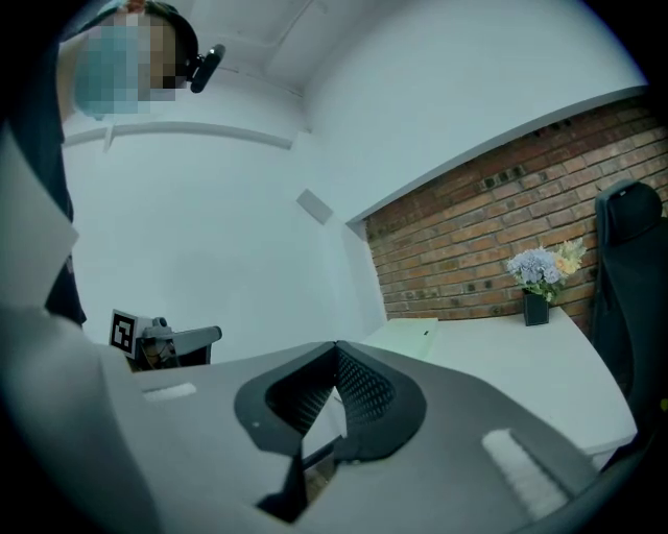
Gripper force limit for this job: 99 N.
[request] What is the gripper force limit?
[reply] 99 N
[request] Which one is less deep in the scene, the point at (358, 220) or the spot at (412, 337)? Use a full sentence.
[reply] When the point at (358, 220) and the spot at (412, 337) are compared by distance to the camera, the closer is the spot at (412, 337).
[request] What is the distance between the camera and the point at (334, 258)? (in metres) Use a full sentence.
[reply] Relative to the camera, the point at (334, 258) sits at a depth of 0.954 m.
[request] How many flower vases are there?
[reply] There is one flower vase.
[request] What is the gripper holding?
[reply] The gripper doesn't appear to be holding anything.
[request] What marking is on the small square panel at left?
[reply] A black-and-white square marker pattern.
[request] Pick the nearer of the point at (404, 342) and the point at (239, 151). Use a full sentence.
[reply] Weighing the point at (404, 342) against the point at (239, 151) for camera distance, the nearer is the point at (404, 342).
